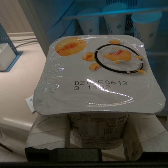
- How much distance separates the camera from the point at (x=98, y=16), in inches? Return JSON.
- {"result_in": 18.2}
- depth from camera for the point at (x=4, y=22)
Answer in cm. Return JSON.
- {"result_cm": 110.9}
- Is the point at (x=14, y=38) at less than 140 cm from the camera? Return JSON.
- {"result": true}
